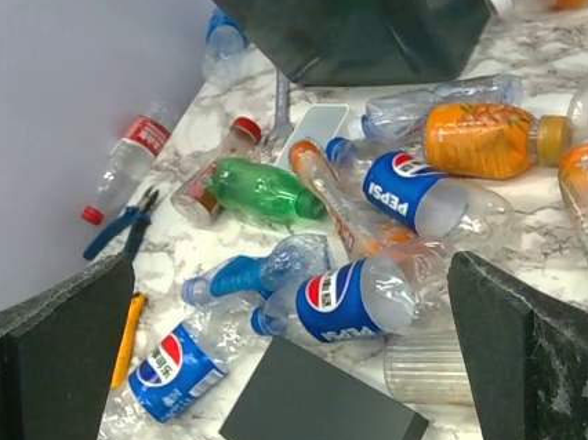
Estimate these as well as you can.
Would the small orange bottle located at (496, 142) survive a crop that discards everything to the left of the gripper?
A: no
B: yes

B

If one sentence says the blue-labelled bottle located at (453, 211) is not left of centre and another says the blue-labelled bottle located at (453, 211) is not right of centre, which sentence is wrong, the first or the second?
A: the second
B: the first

A

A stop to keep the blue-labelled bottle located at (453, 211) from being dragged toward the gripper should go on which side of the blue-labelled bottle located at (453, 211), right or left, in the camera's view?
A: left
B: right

A

